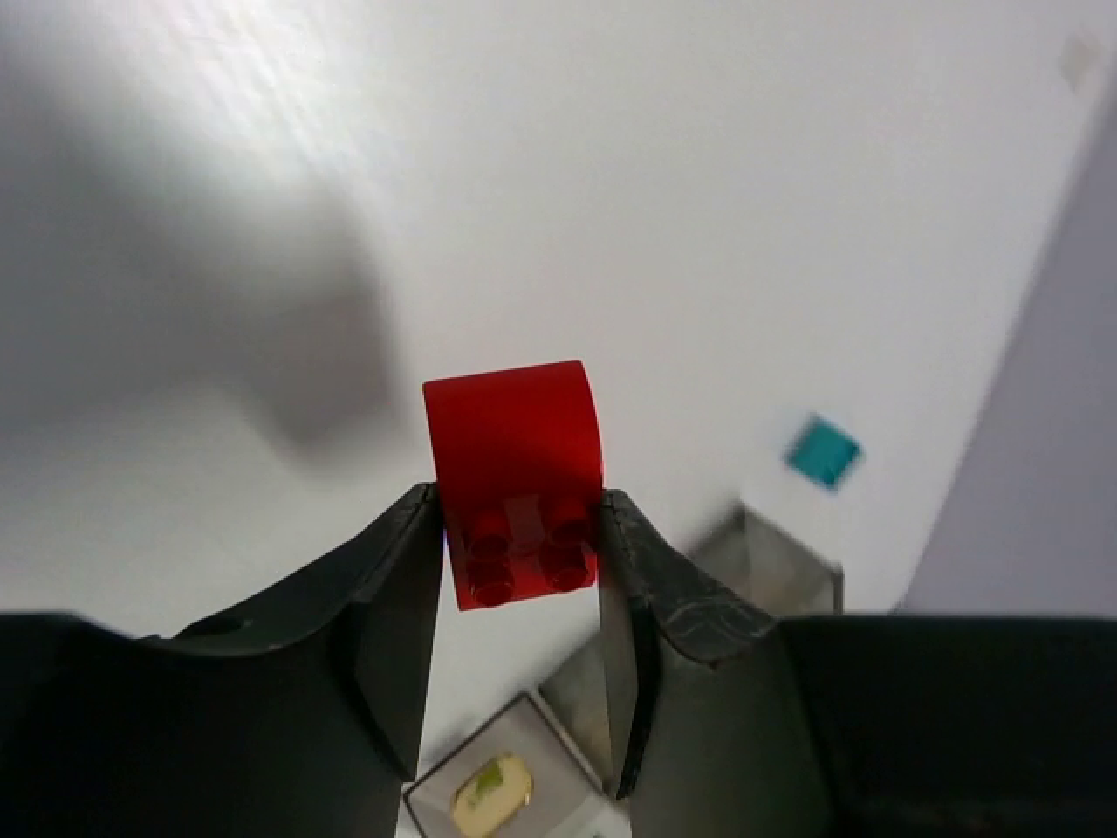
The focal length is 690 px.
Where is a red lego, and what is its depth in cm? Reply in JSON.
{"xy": [513, 432], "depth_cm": 13.2}
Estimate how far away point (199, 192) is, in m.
0.136
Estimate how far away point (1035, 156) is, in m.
0.366
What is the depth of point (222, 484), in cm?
17.6
